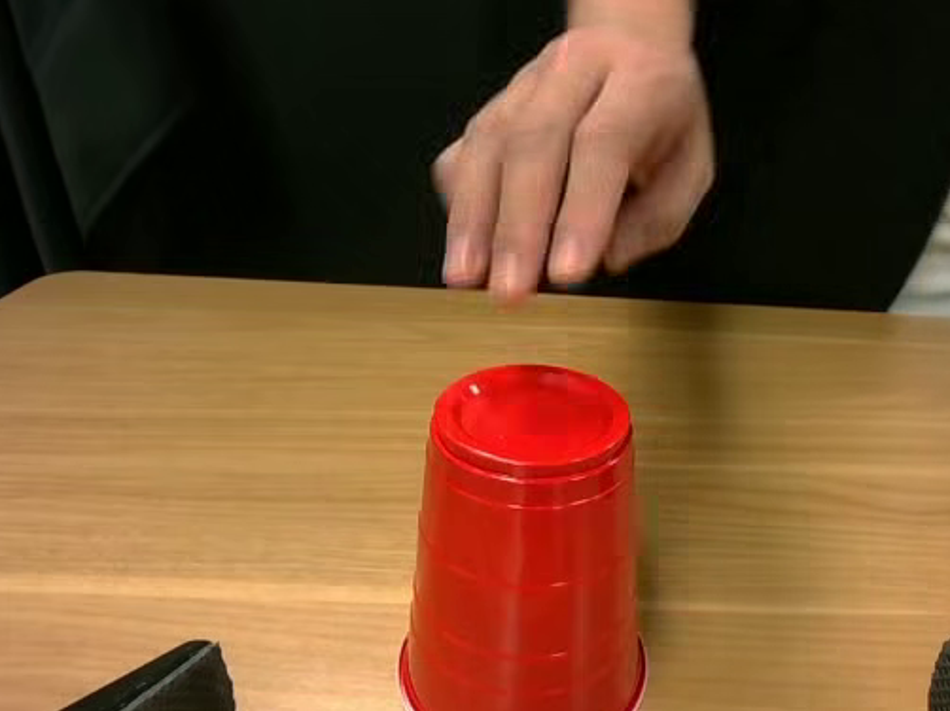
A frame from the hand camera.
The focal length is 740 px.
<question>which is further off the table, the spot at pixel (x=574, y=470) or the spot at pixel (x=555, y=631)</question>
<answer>The spot at pixel (x=574, y=470)</answer>
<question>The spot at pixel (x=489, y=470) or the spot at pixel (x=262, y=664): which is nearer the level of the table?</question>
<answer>The spot at pixel (x=262, y=664)</answer>
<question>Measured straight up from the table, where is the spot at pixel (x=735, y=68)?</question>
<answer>About 17.5 cm</answer>
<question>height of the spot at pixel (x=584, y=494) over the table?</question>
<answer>About 10.7 cm</answer>
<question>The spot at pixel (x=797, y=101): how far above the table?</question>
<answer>About 15.5 cm</answer>
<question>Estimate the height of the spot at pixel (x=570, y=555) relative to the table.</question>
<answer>About 9.0 cm</answer>
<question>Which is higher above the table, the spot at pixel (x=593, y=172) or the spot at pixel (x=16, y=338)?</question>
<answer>The spot at pixel (x=593, y=172)</answer>
